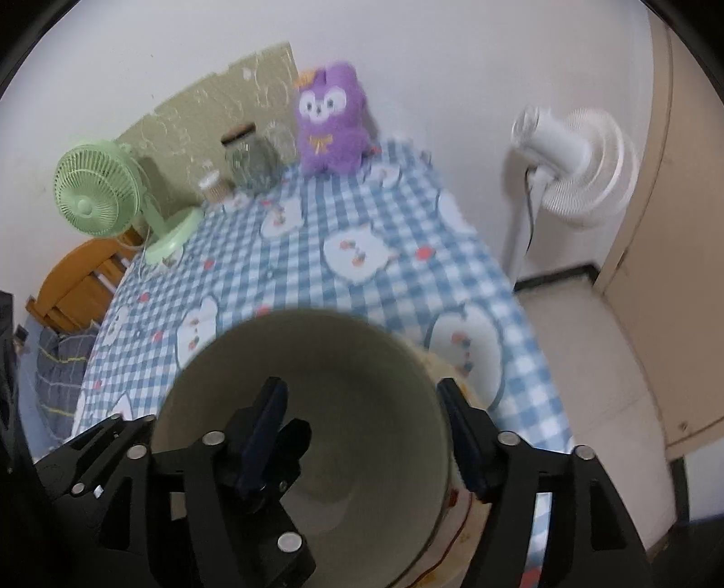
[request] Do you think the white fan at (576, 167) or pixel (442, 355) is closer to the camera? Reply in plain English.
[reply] Comparing how far the white fan at (576, 167) and pixel (442, 355) are from the camera, the nearer is pixel (442, 355).
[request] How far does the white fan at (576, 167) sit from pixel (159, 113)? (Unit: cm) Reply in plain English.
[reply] The segment joining pixel (159, 113) and the white fan at (576, 167) has a length of 87 cm.
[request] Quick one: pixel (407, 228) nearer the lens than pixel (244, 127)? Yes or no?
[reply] yes
